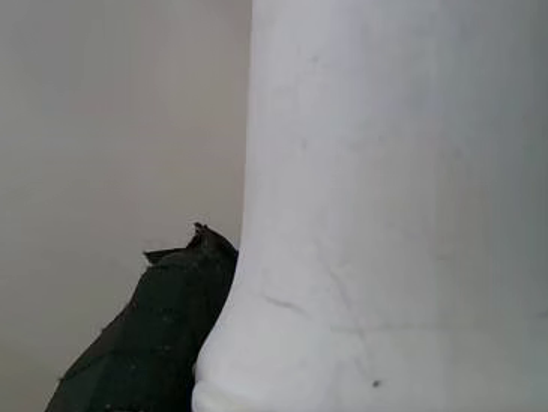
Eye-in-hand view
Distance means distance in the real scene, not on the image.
The vector from the point at (275, 229) to the point at (304, 69) has a length of 1.7 cm.
The point at (304, 69) is at a depth of 6.1 cm.
The distance from the camera to the point at (275, 229) is 6.4 cm.
The scene depth at the point at (458, 173) is 5.6 cm.
